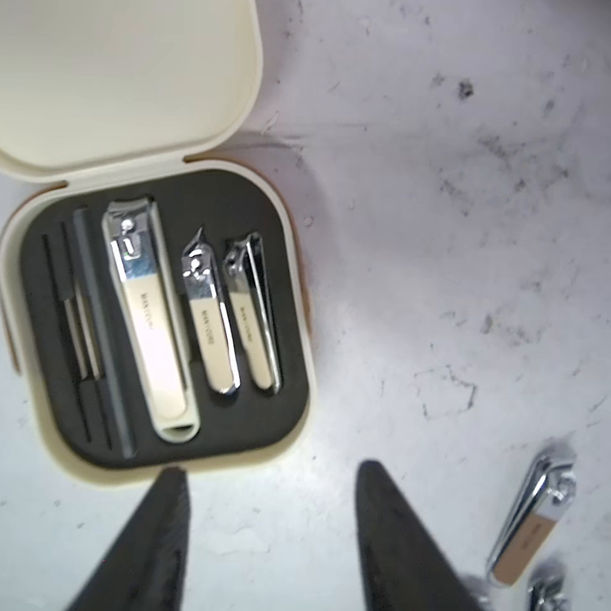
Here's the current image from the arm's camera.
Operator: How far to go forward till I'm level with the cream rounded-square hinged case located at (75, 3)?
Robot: Around 3.6 inches.
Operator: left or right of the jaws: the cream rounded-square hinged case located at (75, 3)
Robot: Left.
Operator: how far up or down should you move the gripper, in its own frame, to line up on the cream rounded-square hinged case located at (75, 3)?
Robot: Up by 3.6 inches.
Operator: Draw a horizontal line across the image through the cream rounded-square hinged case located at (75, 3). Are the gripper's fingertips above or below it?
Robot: Below.
